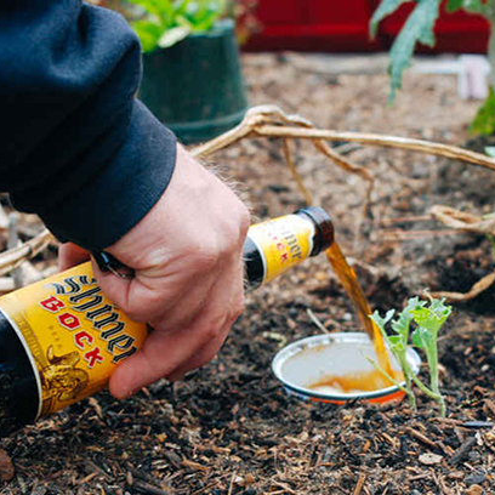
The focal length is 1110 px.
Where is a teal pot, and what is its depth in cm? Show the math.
Position in the image: (197, 84)
Endpoints: (176, 135), (225, 20)
Apparent size = √((225 - 176)² + (135 - 20)²) = 125 px
Real size ≈ 12.3 cm
Depth = focal length × real size / apparent size = 1110 × 12.3 / 125 = 109.2 cm
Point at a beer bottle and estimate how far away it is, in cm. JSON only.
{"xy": [72, 335], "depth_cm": 58.3}
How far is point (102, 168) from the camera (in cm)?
50.5
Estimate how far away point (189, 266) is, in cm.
51.5
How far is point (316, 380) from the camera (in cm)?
72.0
